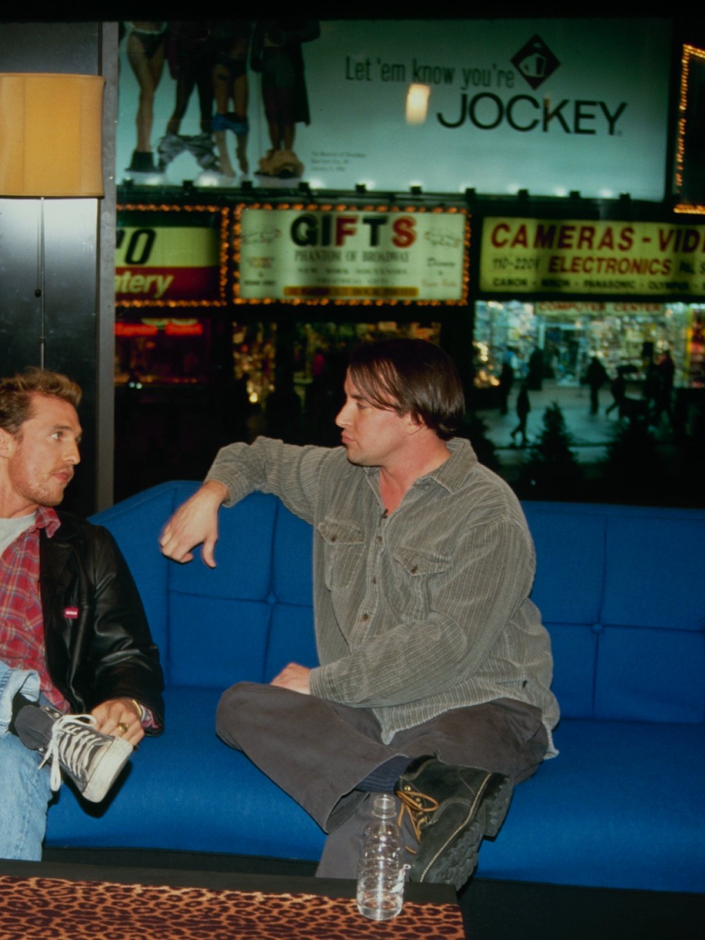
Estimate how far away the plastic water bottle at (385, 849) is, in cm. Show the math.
Opposite edges: (392, 794), (376, 920)
Physical size ≈ 18.7 cm
Size in the image = √((392 − 376)² + (920 − 794)²) = 127 px
Focal length ≈ 1280 px
Distance from the camera = focal length × physical size ÷ size in the image = 1280 × 18.7 ÷ 127 = 188.5 cm
